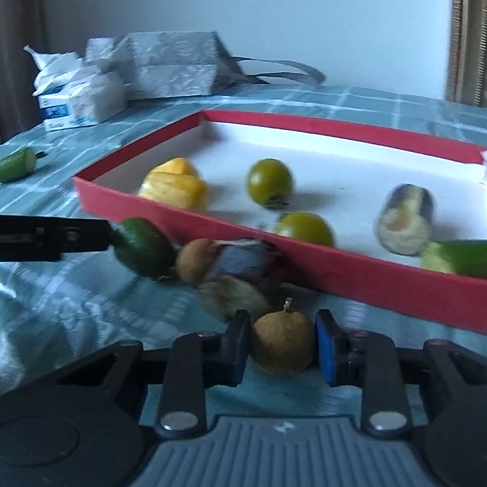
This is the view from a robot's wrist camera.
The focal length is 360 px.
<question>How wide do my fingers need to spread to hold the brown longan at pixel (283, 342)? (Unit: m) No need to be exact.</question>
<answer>0.03 meters</answer>
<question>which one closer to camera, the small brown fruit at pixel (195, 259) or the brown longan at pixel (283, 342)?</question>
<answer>the brown longan</answer>
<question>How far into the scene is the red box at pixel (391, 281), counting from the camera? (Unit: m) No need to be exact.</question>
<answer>0.17 meters</answer>
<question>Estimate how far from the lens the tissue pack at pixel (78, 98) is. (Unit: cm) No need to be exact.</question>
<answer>48 centimeters</answer>
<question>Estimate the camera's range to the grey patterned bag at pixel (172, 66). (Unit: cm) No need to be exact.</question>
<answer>56 centimeters</answer>
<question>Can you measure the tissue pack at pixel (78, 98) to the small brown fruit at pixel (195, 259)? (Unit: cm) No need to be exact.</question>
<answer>46 centimeters</answer>
